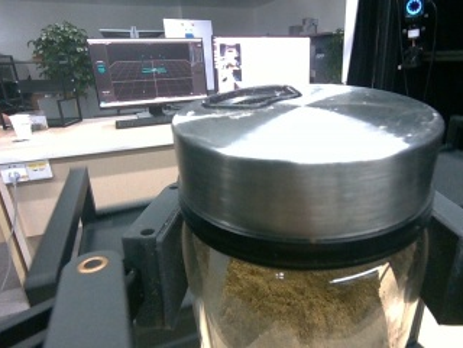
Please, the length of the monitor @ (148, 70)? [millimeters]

I'd say 592 mm.

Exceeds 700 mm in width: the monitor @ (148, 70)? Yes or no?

no

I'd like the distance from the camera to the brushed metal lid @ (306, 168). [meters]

I'd estimate 0.051 m.

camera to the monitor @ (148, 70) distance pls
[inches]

The depth is 67.5 in.

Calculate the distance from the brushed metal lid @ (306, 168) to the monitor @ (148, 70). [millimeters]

About 1876 mm.

